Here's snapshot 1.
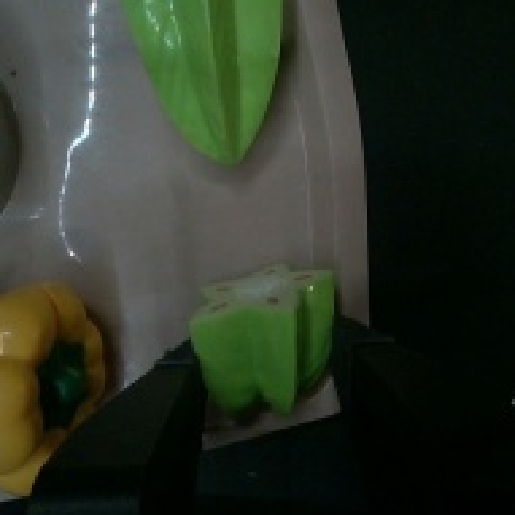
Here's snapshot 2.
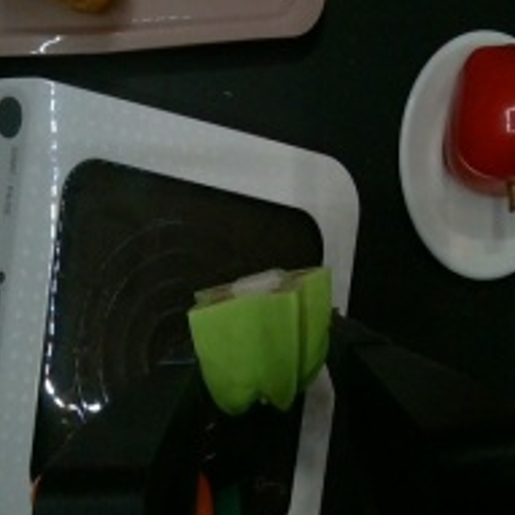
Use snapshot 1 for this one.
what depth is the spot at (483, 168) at 17.6 cm
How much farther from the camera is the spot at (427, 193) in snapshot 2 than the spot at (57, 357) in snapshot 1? 7.7 cm
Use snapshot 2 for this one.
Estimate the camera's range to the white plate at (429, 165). 21.6 cm
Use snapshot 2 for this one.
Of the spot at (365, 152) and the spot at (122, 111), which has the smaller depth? the spot at (122, 111)
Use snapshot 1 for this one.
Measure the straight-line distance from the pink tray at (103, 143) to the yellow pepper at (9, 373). 7.7 cm
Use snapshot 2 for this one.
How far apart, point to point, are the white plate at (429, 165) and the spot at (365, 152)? 3.3 cm
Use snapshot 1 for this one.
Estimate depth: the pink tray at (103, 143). 16.9 cm
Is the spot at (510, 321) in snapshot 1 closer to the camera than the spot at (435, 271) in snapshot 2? yes
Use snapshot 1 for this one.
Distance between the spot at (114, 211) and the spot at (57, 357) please 5.0 cm
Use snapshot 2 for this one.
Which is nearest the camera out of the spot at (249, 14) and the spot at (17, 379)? the spot at (17, 379)
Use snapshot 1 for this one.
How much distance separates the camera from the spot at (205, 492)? 17.3 cm
